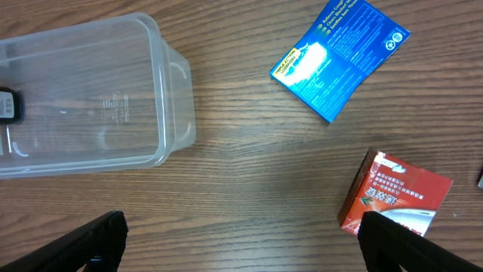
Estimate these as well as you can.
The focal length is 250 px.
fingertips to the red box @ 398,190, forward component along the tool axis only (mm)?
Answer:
Around 116 mm forward.
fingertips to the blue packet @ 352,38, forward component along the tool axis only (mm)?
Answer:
Around 182 mm forward.
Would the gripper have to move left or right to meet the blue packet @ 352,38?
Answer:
Right, that's it.
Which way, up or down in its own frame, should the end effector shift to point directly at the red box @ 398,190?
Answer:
You'd move down.
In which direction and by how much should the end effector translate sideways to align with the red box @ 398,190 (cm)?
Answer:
Approximately 14.9 cm to the right.
